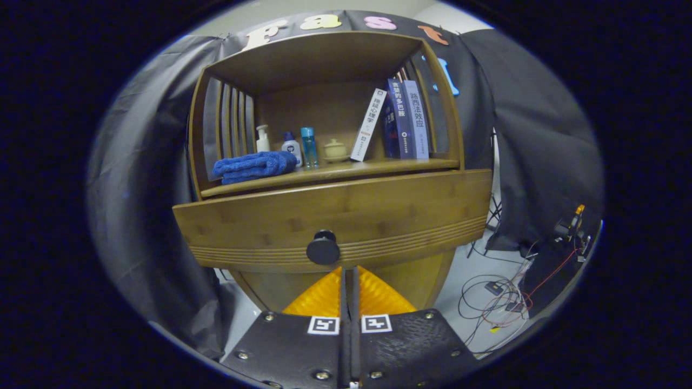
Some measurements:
the small lidded cream pot near (334,149) distance from lens (cm): 50.2
depth at the folded blue towel near (253,166) (cm): 31.8
the white book near (368,125)–the white pump bottle near (263,139) distance (cm): 34.7
the white book near (368,125) depth value (cm): 42.6
measured distance the small lidded cream pot near (334,149) to the folded blue towel near (253,166) (cm): 25.6
farther from viewpoint the spot at pixel (462,109) vs the white pump bottle near (263,139): spot at pixel (462,109)
